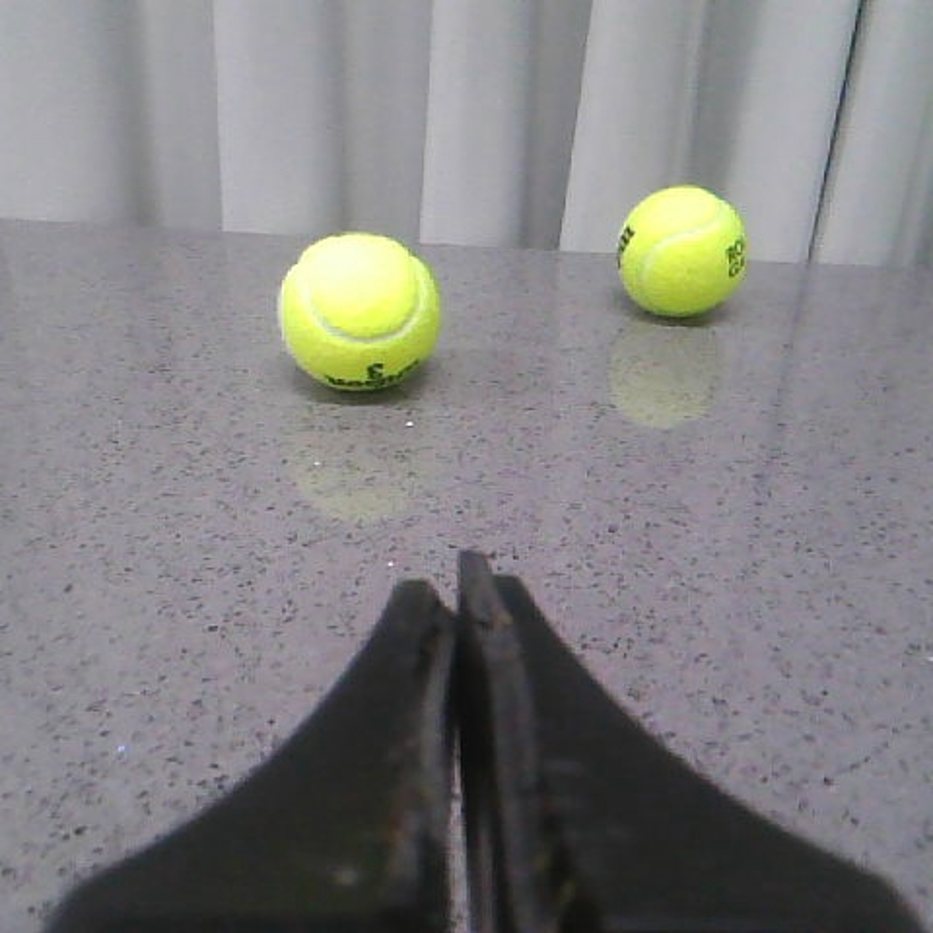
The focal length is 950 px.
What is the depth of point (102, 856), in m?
0.20
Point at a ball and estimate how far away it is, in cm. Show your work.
Position in the image: (681, 238)
Edge pixels: (617, 250), (745, 250)
Span in the image = 745 − 617 = 128 px
Real span ≈ 6.4 cm
Distance from the camera = focal length × real span / span in the image = 950 × 6.4 / 128 = 47.5 cm
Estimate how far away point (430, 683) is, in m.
0.09
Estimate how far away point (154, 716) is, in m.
0.23
